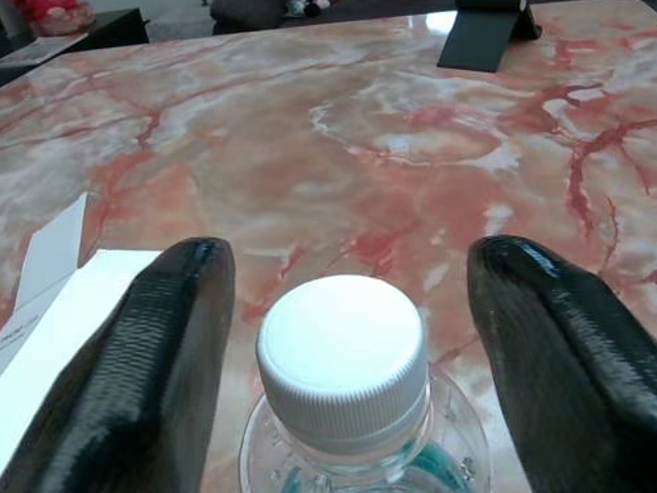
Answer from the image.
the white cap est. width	26 mm.
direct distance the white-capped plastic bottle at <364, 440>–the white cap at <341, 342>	16 mm.
